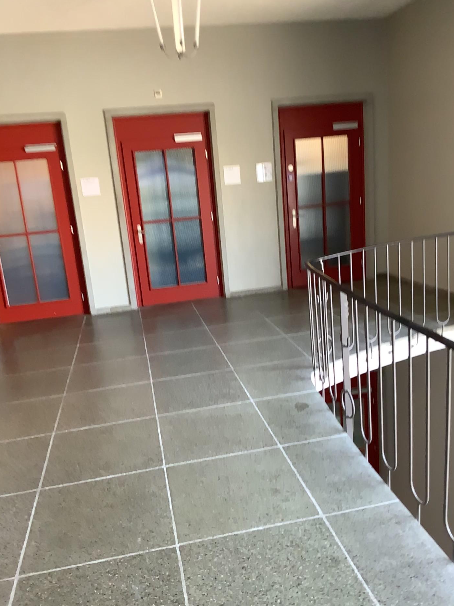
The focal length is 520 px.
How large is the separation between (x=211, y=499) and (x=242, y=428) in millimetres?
783

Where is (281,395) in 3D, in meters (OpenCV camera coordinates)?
(0.40, 0.68, 3.85)

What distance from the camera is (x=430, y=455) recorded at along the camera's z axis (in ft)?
7.18

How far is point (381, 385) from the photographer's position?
261 cm

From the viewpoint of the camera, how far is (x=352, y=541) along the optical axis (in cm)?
226

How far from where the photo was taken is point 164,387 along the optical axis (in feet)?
13.6

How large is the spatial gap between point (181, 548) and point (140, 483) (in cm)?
61

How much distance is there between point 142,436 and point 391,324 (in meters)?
1.76

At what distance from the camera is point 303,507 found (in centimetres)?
252

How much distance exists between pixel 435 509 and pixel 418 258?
121 inches

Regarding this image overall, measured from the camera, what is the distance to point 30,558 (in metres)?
2.31

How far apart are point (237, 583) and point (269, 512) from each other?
46 centimetres

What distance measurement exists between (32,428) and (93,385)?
0.77 meters

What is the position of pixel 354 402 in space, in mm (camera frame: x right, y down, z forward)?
(748, 580, 3039)

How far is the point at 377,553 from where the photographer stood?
2.18 meters

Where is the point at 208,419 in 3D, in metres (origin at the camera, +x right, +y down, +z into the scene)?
(-0.13, 0.79, 3.54)

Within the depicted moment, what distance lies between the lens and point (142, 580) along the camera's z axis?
6.98 feet

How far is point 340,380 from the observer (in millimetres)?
3165
